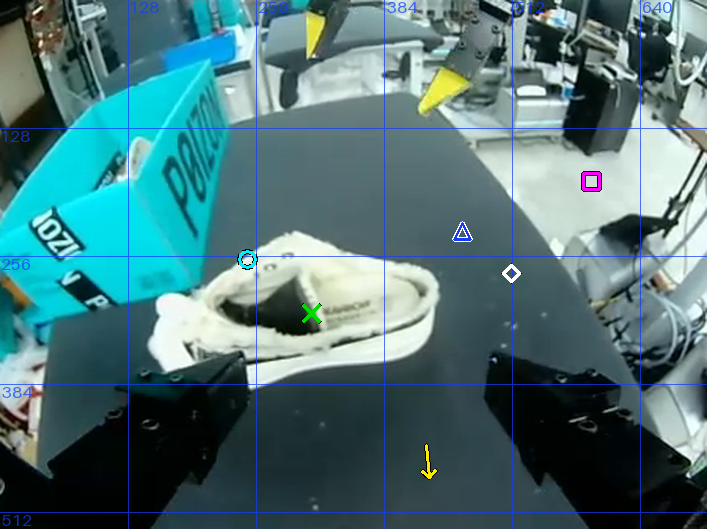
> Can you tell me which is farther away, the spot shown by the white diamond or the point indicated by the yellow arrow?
The spot shown by the white diamond.
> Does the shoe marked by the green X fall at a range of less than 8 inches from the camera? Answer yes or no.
No.
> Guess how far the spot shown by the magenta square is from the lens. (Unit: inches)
Approx. 60.9 inches.
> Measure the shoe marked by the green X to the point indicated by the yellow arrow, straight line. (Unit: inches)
Approx. 6.4 inches.
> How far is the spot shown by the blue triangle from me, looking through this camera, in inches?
Approx. 14.9 inches.
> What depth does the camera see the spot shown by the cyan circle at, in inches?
Approx. 9.9 inches.
